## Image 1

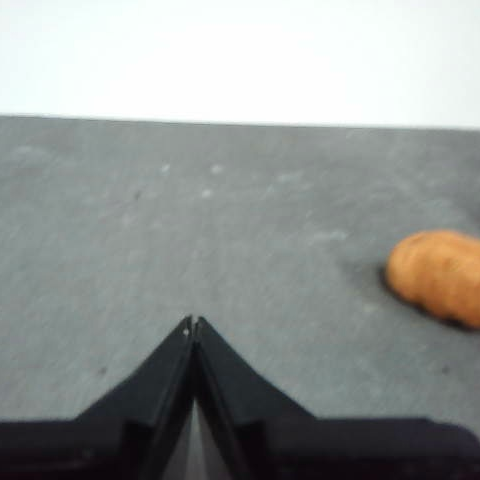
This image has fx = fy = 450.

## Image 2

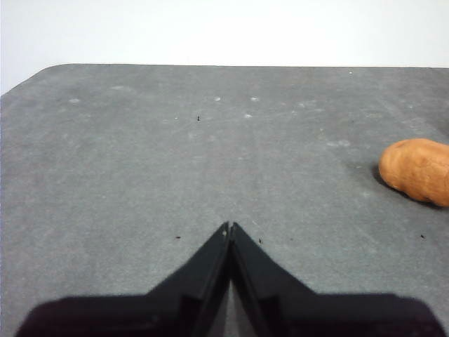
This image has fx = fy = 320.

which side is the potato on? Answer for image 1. right
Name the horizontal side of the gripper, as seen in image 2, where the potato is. right
